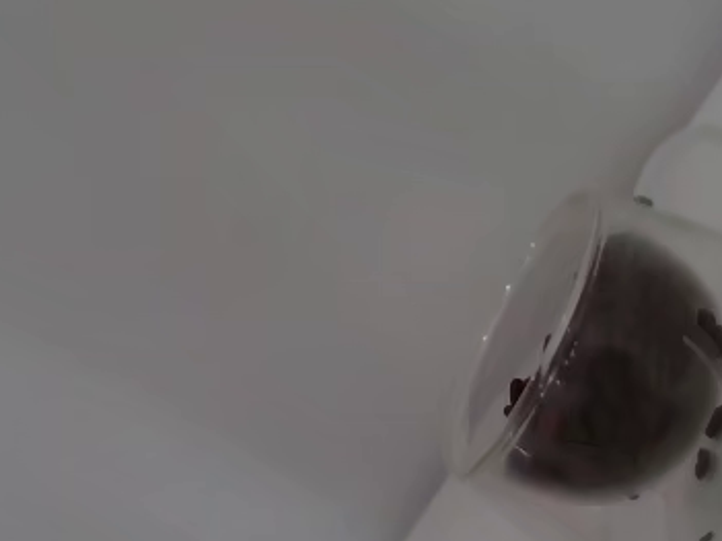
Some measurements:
So which is further, the tape seen at (451, 248) or pixel (167, 107)? If something is missing from the image, reply absent.

absent

If I'm looking through this camera, how far away is pixel (35, 138)? Give it in millimetres.

601 mm

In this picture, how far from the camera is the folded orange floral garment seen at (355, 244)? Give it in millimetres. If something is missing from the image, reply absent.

absent

Give me the depth of the beans seen at (603, 385). Give it in millimetres. If something is missing from the image, reply absent.

315 mm

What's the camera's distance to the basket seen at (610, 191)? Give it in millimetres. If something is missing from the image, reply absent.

absent

Has pixel (533, 157) got more than 400 mm of space between it and the camera? Write 1 for yes and 0 for no.

1

